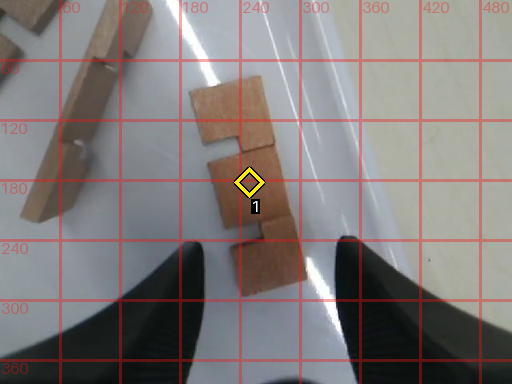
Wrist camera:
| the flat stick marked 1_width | 2.4 centimetres |
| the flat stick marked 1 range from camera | 14.1 centimetres |
